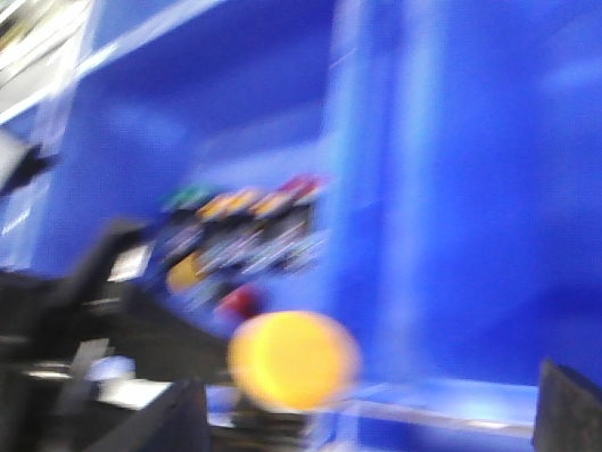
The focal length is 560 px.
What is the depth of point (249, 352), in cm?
18.0
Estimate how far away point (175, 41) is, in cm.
52.4
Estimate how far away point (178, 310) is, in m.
0.208
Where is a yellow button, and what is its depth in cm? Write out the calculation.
Location: (294, 359)
Edge pixels: (294, 312), (294, 409)
Apparent span = 409 - 312 = 97 px
Actual span ~ 3.2 cm
Depth = focal length * actual span / apparent span = 560 * 3.2 / 97 = 18.5 cm
